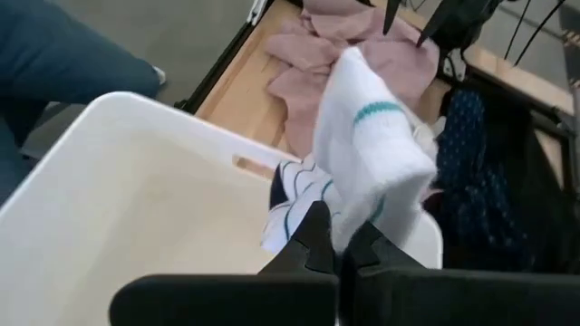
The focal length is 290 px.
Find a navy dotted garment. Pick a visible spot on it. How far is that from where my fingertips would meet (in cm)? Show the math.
Where the fingertips would meet: pixel (320, 214), depth ≈ 10.9 cm
Navy dotted garment: pixel (476, 220), depth ≈ 41.8 cm
Ahead = object depth - fingertip depth = 41.8 - 10.9 = 30.9 cm
Right of the fingertips ≈ 25.3 cm
Down from the fingertips ≈ 6.2 cm
Straight-line distance = √(ahead² + right² + down²) = √(30.9² + 25.3² + 6.2²) = 40.4 cm
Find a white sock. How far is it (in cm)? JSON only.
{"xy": [381, 168], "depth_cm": 7.7}
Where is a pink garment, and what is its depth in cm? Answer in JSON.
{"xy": [339, 23], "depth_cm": 56.1}
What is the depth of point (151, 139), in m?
0.27
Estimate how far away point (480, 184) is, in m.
0.44
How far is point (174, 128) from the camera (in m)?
0.25
